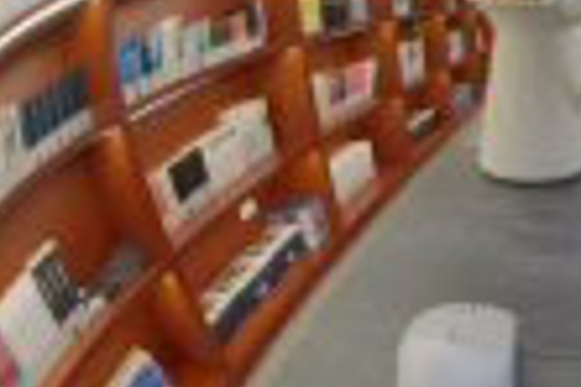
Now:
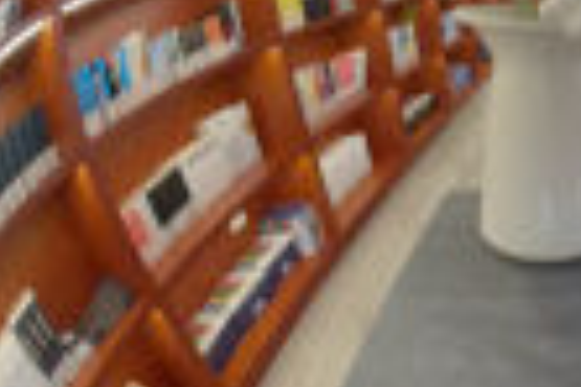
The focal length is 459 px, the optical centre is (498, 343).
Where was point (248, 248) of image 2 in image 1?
[255, 237]
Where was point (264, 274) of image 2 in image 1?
[269, 260]
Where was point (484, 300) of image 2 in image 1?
[480, 203]
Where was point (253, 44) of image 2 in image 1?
[275, 43]
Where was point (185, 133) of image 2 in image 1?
[208, 119]
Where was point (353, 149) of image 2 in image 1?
[359, 153]
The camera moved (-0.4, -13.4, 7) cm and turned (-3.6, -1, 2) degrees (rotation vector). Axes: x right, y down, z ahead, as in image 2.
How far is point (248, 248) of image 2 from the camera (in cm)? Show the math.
In image 1: (255, 237)
Lens distortion: too large to triangulate
Depth ≈ 157.2 cm
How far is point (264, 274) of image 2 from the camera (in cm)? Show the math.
In image 1: (269, 260)
Lens distortion: too large to triangulate
Depth ≈ 147.5 cm
